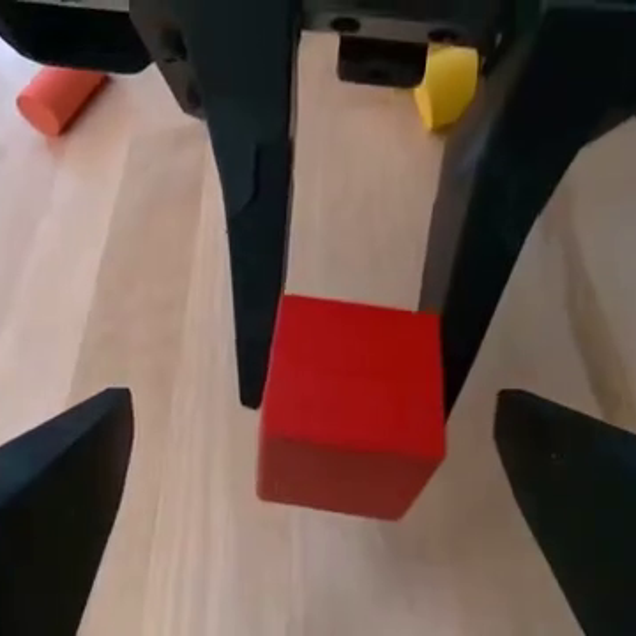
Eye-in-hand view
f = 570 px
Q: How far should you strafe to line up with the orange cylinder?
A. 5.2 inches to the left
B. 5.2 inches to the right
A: A
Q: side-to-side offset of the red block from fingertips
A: 0.2 inches to the right
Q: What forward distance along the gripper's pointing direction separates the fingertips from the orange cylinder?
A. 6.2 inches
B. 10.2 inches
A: B
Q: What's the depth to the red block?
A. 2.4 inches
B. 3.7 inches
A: B
